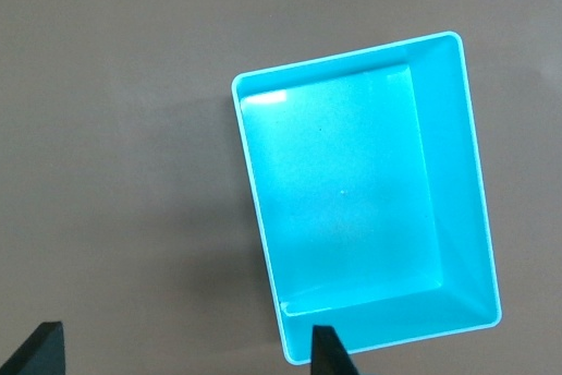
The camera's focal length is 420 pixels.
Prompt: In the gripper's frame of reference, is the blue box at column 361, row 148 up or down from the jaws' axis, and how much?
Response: It's 59 millimeters up in the gripper's frame.

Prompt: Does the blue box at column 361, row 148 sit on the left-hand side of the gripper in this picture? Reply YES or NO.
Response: NO

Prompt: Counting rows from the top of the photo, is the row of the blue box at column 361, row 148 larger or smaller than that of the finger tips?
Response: The row number is smaller for the blue box at column 361, row 148.

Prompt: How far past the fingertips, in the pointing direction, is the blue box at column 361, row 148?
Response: That'd be 380 millimeters.

